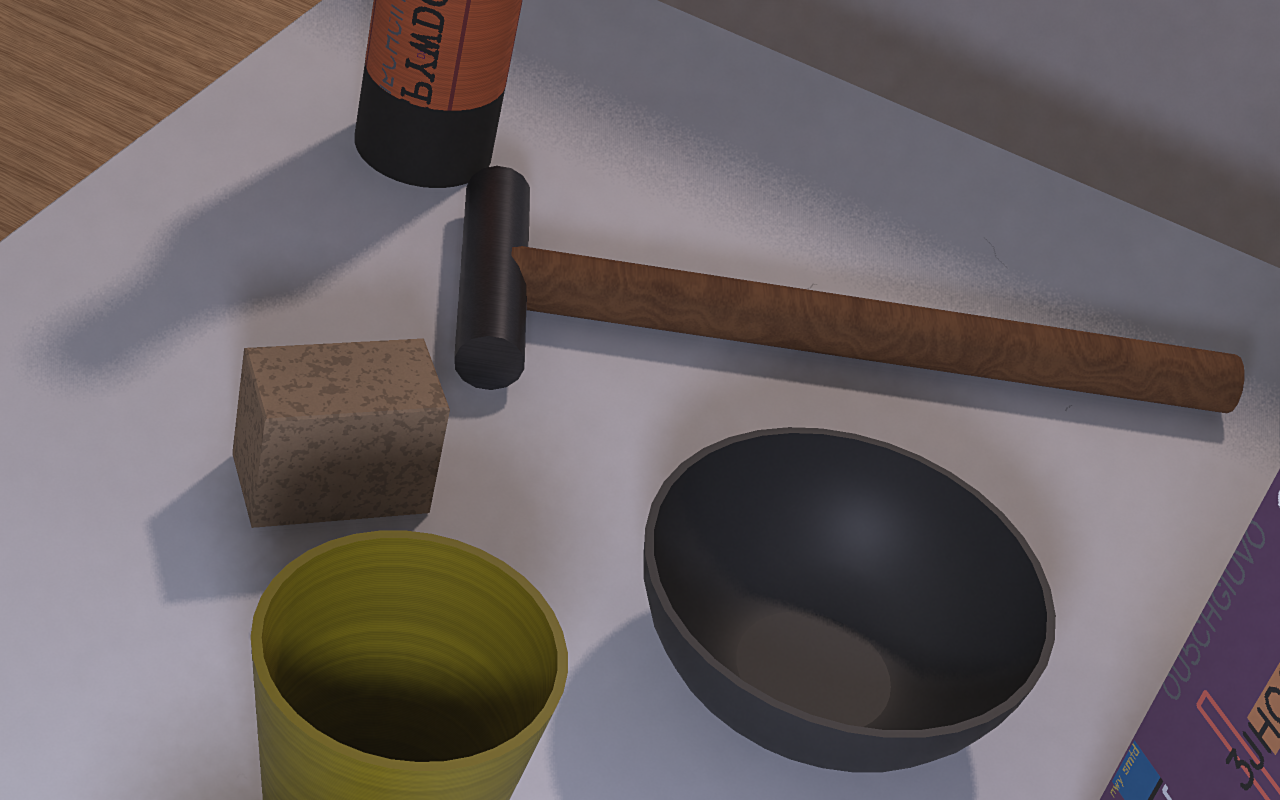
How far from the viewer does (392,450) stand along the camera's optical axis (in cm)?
75.1

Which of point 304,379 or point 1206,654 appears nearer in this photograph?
point 1206,654

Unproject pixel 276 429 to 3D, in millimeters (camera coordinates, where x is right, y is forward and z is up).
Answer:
(-121, 728, -10)

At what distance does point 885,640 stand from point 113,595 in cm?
26.6

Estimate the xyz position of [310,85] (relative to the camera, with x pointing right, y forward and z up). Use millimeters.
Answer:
(-145, 963, 139)

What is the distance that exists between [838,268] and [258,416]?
1.001 ft

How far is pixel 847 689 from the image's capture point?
0.752 m

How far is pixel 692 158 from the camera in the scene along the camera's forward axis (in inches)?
38.64

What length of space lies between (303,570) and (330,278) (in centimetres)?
26.9

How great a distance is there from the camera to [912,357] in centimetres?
88.5

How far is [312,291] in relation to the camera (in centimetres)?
85.8

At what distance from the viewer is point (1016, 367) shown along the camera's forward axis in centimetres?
89.0

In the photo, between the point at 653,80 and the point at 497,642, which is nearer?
the point at 497,642

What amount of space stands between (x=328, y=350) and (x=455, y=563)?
0.146 m

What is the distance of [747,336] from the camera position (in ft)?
2.878

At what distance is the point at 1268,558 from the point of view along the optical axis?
57.6 centimetres
